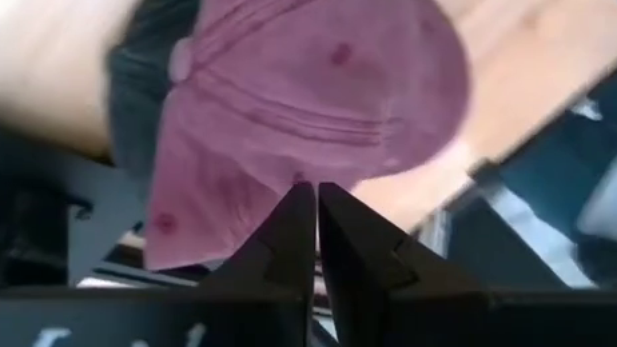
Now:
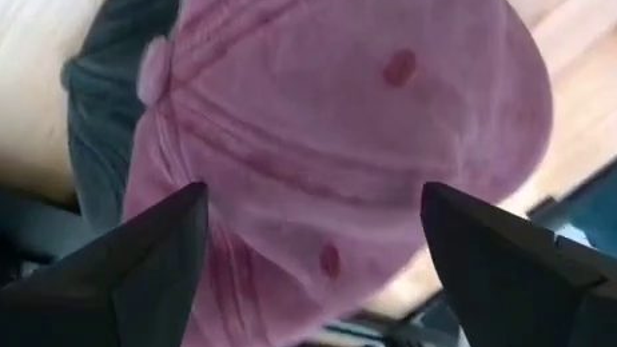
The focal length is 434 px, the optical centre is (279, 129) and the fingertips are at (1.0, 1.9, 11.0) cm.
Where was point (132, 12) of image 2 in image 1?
[155, 15]
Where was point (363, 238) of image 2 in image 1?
[322, 165]
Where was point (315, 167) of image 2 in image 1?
[290, 117]
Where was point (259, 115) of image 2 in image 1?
[253, 85]
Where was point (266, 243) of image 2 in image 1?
[257, 170]
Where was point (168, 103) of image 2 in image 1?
[194, 79]
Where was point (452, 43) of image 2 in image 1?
[378, 40]
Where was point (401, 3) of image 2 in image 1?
[341, 14]
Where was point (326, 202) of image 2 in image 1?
[297, 140]
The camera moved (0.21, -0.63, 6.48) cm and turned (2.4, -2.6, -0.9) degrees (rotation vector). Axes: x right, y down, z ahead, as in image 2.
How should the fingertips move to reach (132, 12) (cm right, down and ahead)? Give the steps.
In image 1: (155, 15)
Lens distortion: small
With the camera's turn undone = (155, 15) rotated by (-2.4, 2.6, 0.9) degrees = (179, 34)
Shift in x = 179 - 132 = 47 px
Pixels from centre = 179 - 279 = -100 px
Depth = (focal length * move right - pixels from centre * move ahead) / shift = (434 * 0.21 - (-100) * 6.48) / 47 = (91.14 - (-648)) / 47 = 739.14 / 47 = 15.7 cm
Right of the camera = (x - centre x) * depth / focal length = (132 - 279) * 15.7 / 434 = -5.3 cm
Down from the camera = (y - centre y) * depth / focal length = (12 - 129) * 15.7 / 434 = -4.2 cm
Offset = (right, down, depth) - fingertips = (-5.3, -4.2, 15.7) - (1.0, 1.9, 11.0) = (-6.3, -6.1, 4.7) cm
If I closed now, would that point be between the fingertips? no
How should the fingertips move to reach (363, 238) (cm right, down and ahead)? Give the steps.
In image 1: (322, 165)
Lens distortion: small
With the camera's turn undone = (322, 165) rotated by (-2.4, 2.6, 0.9) degrees = (342, 184)
Shift in y = 184 - 238 = -54 px
Pixels from centre = 184 - 129 = 55 px
Depth = (focal length * move down - pixels from centre * move ahead) / shift = (434 * (-0.63) - 55 * 6.48) / (-54) = (-273.42 - 356.4) / (-54) = -629.82 / (-54) = 11.7 cm
Right of the camera = (x - centre x) * depth / focal length = (363 - 279) * 11.7 / 434 = 2.3 cm
Down from the camera = (y - centre y) * depth / focal length = (238 - 129) * 11.7 / 434 = 2.9 cm
Offset = (right, down, depth) - fingertips = (2.3, 2.9, 11.7) - (1.0, 1.9, 11.0) = (1.3, 1.0, 0.7) cm
If I closed now, would that point be between the fingertips? maybe
